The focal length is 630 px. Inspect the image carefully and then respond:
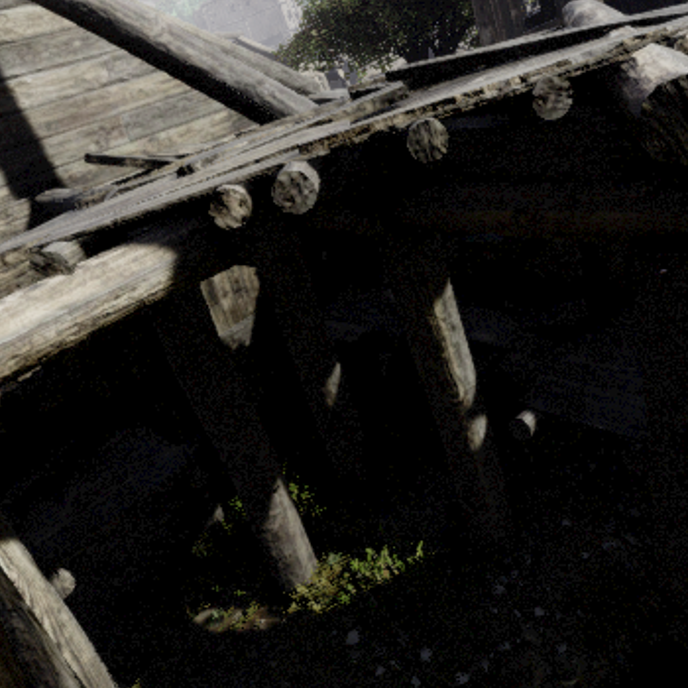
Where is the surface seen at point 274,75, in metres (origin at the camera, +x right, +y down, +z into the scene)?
(-0.99, -3.97, 8.92)

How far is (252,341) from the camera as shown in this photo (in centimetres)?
1023

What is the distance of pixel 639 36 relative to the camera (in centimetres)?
318

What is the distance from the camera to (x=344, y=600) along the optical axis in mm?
7353

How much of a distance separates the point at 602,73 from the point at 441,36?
20181 mm

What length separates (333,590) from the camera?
25.5 feet

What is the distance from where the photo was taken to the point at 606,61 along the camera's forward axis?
3.23m

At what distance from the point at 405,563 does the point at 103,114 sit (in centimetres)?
666

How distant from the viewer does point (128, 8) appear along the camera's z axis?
594 centimetres

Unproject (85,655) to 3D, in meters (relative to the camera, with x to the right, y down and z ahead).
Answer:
(-2.30, 2.76, 6.25)

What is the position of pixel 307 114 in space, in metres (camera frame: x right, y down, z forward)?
(-0.29, -1.99, 5.24)

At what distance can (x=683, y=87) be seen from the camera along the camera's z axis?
2.62m

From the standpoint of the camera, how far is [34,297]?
3485 mm

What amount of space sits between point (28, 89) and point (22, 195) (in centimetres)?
122

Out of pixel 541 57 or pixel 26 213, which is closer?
pixel 541 57

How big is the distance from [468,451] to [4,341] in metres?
4.68

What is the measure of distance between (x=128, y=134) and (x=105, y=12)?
218 centimetres

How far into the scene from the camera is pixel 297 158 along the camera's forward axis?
348 centimetres

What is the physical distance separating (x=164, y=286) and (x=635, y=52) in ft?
9.91
